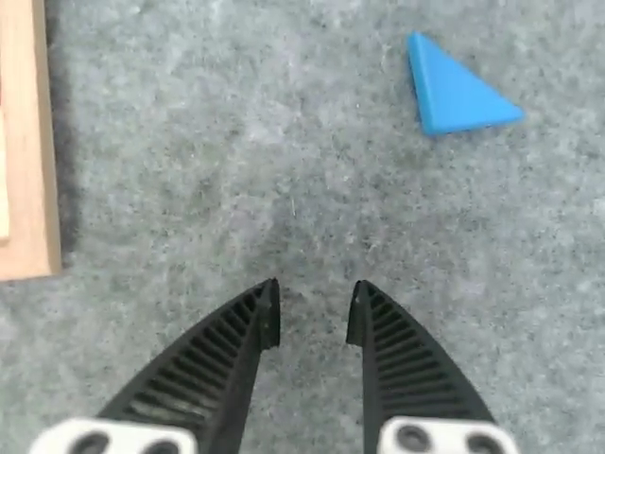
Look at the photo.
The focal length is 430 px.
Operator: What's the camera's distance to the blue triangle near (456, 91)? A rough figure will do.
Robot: about 146 mm
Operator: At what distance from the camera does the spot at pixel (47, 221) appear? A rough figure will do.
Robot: about 127 mm
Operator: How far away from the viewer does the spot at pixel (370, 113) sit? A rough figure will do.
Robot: about 149 mm
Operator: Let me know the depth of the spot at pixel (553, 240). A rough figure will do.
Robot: about 155 mm
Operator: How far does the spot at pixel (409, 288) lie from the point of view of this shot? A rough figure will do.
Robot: about 147 mm
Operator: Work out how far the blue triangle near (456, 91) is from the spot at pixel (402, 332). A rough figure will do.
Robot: about 86 mm
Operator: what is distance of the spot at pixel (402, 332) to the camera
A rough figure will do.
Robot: about 105 mm
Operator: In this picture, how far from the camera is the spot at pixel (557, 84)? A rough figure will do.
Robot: about 159 mm
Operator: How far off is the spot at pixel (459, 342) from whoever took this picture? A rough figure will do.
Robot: about 148 mm
